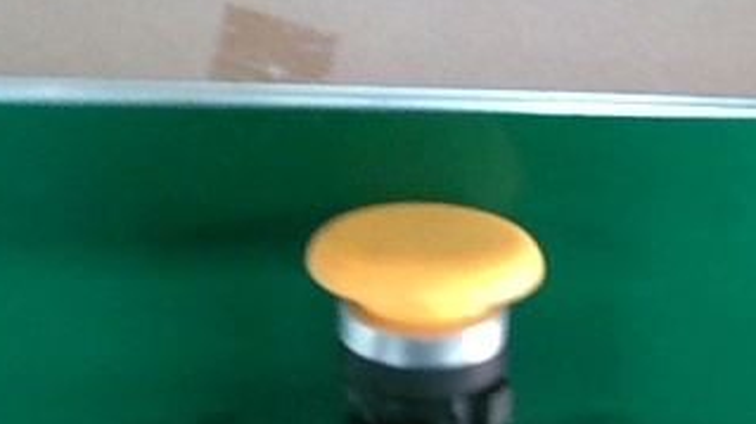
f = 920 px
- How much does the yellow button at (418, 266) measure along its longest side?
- Maybe 4.0 cm.
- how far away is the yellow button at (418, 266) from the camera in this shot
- 15.1 cm, roughly.
